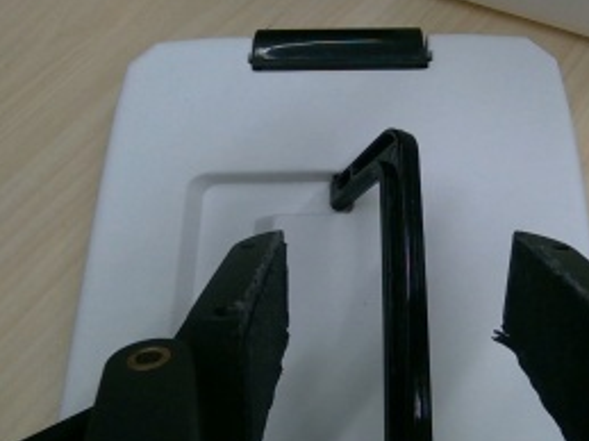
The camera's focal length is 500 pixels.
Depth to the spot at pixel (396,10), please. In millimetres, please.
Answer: Around 233 millimetres.
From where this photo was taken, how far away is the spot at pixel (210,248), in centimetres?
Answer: The spot at pixel (210,248) sits about 17.9 centimetres away.
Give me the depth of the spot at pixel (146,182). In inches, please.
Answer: It's about 7.4 inches away.
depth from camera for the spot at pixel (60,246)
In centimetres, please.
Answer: Roughly 21.2 centimetres.
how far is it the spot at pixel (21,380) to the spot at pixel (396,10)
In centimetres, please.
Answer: Around 22.2 centimetres, point to point.
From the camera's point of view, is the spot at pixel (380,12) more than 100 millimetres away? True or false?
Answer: True
